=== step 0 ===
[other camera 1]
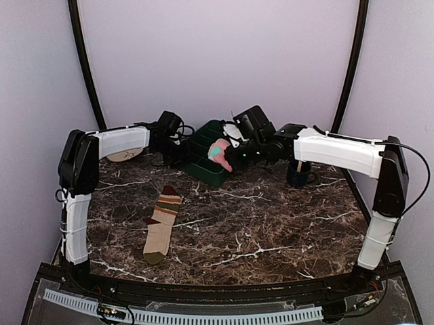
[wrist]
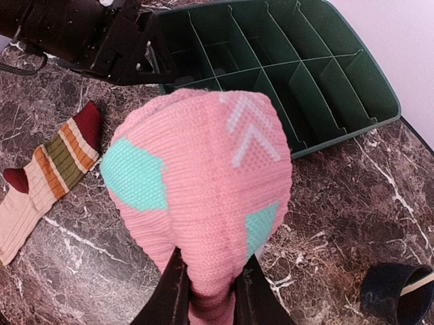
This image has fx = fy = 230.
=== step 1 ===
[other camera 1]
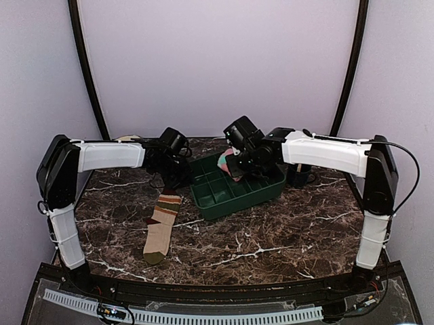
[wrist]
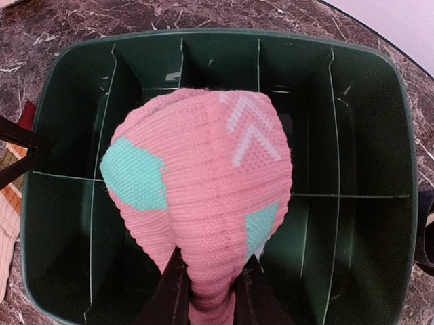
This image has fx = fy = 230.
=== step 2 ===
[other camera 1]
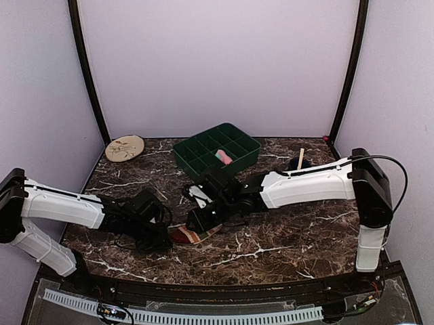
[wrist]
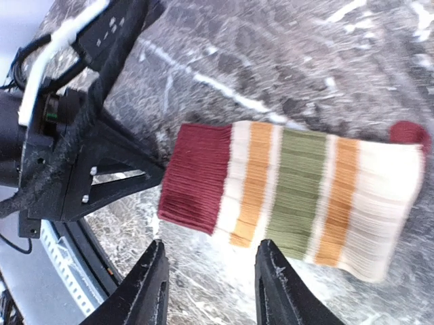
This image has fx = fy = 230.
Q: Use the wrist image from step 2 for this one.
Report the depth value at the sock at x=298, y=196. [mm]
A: 147 mm
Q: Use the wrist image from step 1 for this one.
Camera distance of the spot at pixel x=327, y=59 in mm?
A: 180 mm
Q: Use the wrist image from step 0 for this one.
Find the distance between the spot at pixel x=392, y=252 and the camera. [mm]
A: 275 mm
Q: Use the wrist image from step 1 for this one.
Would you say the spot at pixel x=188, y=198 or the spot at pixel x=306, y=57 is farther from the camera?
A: the spot at pixel x=306, y=57
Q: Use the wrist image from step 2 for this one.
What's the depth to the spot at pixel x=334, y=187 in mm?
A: 138 mm
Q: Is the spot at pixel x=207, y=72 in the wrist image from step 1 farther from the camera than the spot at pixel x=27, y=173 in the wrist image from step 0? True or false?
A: false
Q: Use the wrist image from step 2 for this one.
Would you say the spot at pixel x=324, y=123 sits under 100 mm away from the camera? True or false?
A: false
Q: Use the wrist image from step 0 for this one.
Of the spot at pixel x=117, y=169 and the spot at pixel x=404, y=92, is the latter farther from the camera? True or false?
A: true
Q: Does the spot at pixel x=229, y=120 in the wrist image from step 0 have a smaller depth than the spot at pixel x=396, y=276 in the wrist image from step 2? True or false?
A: true
